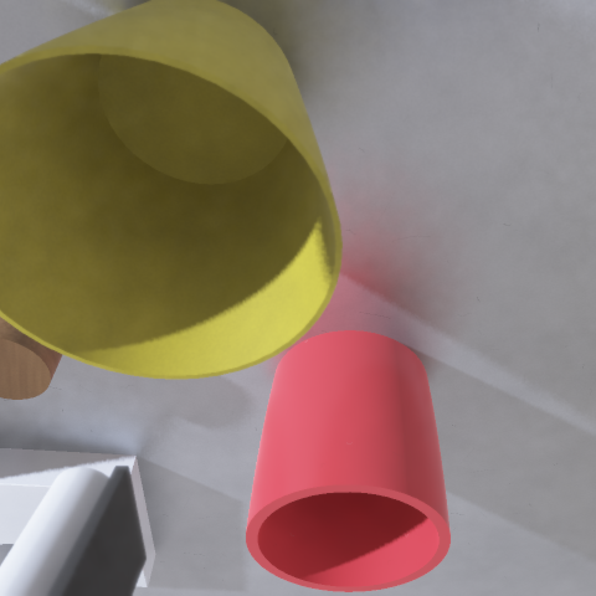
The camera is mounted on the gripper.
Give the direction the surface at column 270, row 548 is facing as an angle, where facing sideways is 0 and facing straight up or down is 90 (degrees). ~0°.
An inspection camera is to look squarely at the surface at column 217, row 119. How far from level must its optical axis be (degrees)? ~90°.
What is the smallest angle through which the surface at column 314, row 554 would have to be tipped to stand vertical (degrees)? ~1°.
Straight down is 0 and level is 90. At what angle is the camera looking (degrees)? ~42°.
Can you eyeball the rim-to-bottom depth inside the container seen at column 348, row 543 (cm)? ~7.4 cm.
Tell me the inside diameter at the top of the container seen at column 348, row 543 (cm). ~6.7 cm.
